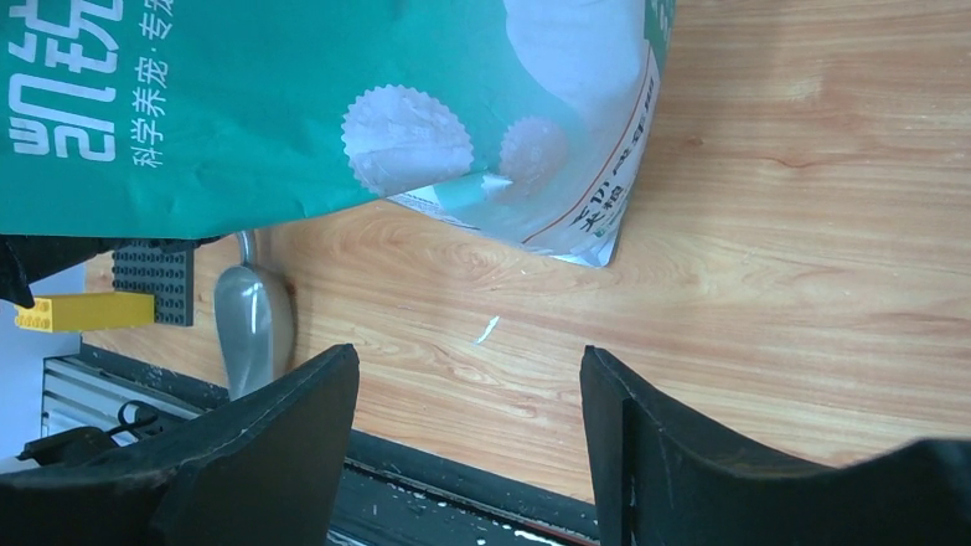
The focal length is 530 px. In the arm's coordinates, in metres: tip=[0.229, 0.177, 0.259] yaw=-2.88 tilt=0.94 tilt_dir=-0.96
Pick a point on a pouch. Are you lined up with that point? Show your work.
Pouch: at (272, 112)
Spot straight below the gripper: (628, 315)
Offset right in the picture ≈ -0.047 m
Offset up in the picture ≈ 0.069 m
Picture right, in the arm's axes = (cos(yaw), sin(yaw)) = (cos(-2.88), sin(-2.88)) = (-0.966, -0.259)
Picture up, in the arm's axes = (-sin(yaw), cos(yaw)) = (0.259, -0.966)
Move = offset right × picture right + offset up × picture up = -0.047 × (-0.966, -0.259) + 0.069 × (0.259, -0.966) = (0.063, -0.054) m
New position = tip + move = (0.229, 0.177) + (0.063, -0.054) = (0.292, 0.123) m
Distance to move = √(0.063² + (-0.054)²) = 0.083 m
Lined up (within 0.02 m)? 0.083 ≥ 0.02, so no
